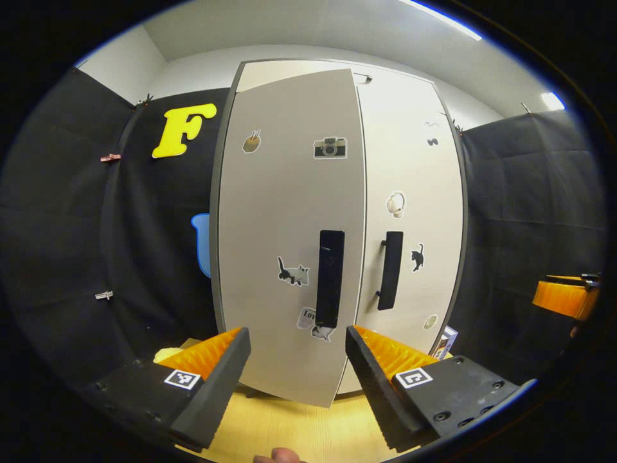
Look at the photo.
**Is pixel column 239, row 253 further back in the scene than pixel column 298, row 148?**
yep

**How much farther from the camera is pixel column 222, row 283 than pixel column 316, row 346?**
68 millimetres

**How far back from the lens is pixel column 281, row 364?**
320 millimetres

**Pixel column 429, row 330 and pixel column 342, row 368: which of them is farther from the lens?**
pixel column 429, row 330

**what's the real distance pixel column 298, row 148 to pixel column 429, row 330**
456 millimetres

